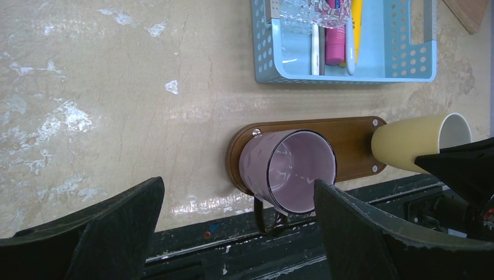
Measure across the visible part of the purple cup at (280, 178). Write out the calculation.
Physical span ≈ 10.2 cm
Edges: (249, 189), (336, 159)
Span in the image = √((336 − 249)² + (189 − 159)²) = 92 px
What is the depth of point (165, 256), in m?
0.323
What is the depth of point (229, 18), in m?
0.339
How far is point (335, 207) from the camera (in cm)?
11.1
